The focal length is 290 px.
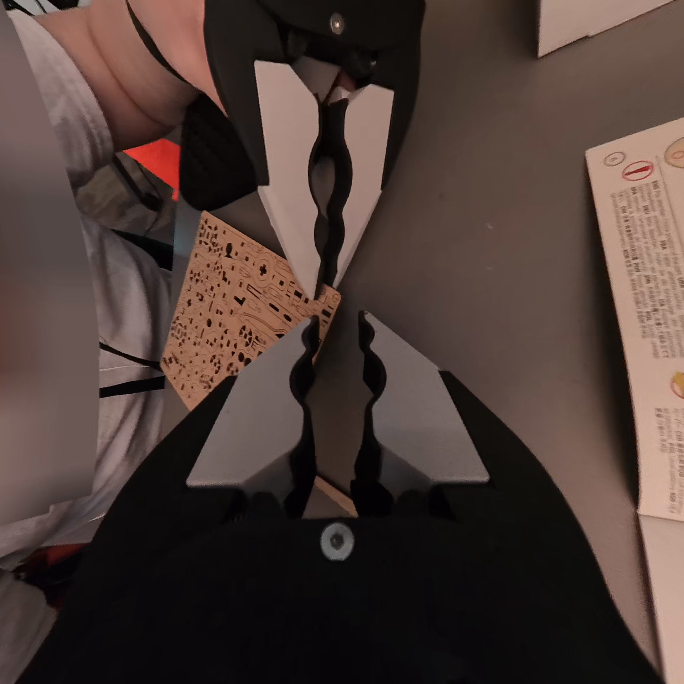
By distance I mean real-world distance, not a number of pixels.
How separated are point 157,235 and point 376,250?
2131mm

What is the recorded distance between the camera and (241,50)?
103 millimetres

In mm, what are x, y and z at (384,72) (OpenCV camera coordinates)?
(19, -119, 127)

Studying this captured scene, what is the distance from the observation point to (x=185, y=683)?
0.037 metres

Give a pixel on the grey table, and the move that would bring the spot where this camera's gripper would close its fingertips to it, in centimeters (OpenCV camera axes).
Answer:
(481,259), offset (7.3, -2.9, -0.7)

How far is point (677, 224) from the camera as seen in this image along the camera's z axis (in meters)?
0.104

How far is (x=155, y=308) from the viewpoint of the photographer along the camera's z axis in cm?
35.0

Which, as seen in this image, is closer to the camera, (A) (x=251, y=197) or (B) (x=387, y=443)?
(B) (x=387, y=443)

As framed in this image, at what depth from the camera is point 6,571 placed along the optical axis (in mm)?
243

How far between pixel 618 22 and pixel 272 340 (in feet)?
0.763

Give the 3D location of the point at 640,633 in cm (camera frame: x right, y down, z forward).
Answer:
(10.8, 10.6, 10.4)

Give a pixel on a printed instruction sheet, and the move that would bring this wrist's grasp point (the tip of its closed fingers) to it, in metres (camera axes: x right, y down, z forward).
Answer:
(636, 296), offset (0.109, -0.004, -0.048)

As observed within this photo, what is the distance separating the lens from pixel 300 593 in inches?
1.74

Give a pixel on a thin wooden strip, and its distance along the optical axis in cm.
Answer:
(333,496), 17.6 cm

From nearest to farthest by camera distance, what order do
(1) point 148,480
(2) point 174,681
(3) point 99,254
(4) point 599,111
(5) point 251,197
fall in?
1. (2) point 174,681
2. (1) point 148,480
3. (4) point 599,111
4. (5) point 251,197
5. (3) point 99,254

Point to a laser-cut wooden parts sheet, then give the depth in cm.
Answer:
[237,325], 22.6 cm

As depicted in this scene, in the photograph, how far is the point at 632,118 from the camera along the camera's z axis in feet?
0.393

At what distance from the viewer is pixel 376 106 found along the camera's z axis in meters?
0.132

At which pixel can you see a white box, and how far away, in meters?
(592, 29), 0.128 meters

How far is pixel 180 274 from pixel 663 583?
14.88 inches

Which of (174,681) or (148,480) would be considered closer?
(174,681)

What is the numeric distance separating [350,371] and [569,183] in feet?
0.467
